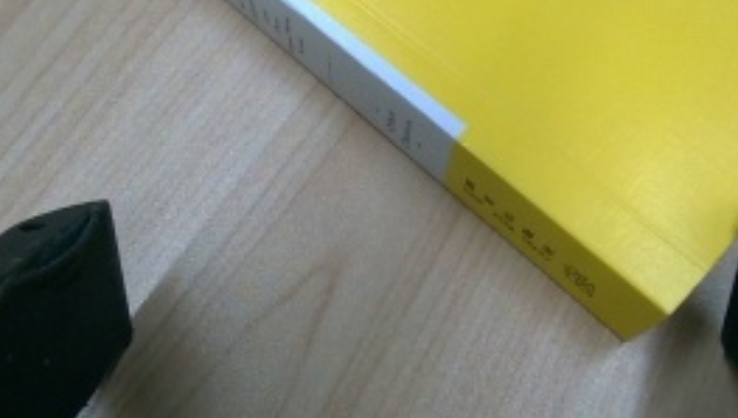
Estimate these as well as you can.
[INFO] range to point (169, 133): 4.4 in
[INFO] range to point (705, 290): 3.9 in
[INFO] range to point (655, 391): 3.6 in
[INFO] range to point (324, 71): 4.4 in
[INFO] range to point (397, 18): 4.0 in
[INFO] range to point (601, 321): 3.7 in
